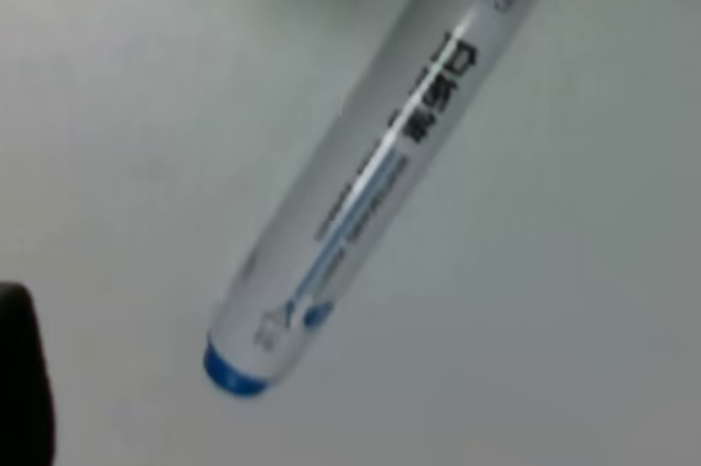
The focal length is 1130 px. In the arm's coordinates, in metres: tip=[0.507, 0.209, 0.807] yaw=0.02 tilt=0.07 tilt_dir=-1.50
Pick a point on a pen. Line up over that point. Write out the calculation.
Pen: pixel (441, 51)
Going straight down, the gripper lands at: (486, 102)
Error right in the picture ≈ -0.007 m
Error up in the picture ≈ 0.010 m
Picture right, in the arm's axes = (cos(yaw), sin(yaw)) = (cos(0.02), sin(0.02)) = (1.000, 0.020)
Picture up, in the arm's axes = (-sin(yaw), cos(yaw)) = (-0.020, 1.000)
Move = error right × picture right + error up × picture up = -0.007 × (1.000, 0.020) + 0.010 × (-0.020, 1.000) = (-0.007, 0.010) m
Target = tip + move = (0.507, 0.209) + (-0.007, 0.010) = (0.500, 0.219) m
Distance to move = √((-0.007)² + 0.010²) = 0.012 m
Lined up already (within 0.02 m)? 0.012 < 0.02, so yes
